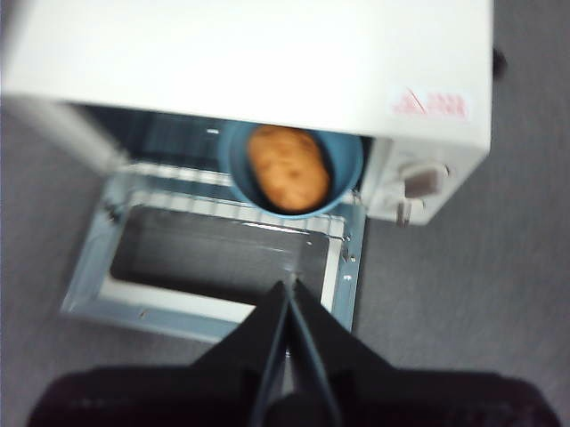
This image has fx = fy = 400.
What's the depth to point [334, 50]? 297 millimetres
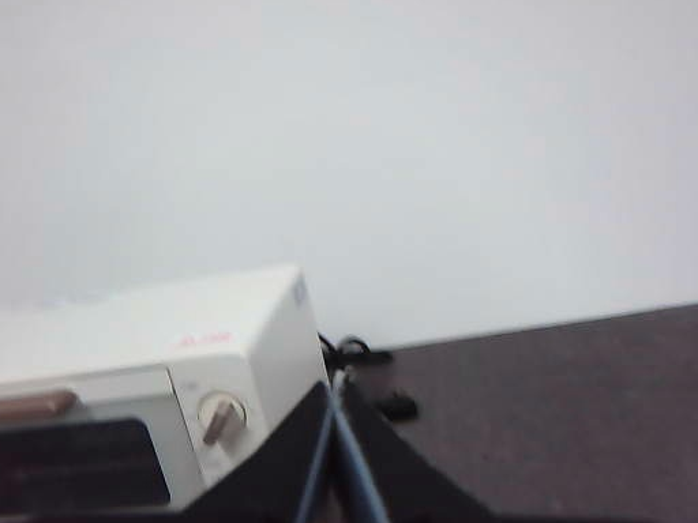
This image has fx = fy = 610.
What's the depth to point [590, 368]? 721 millimetres
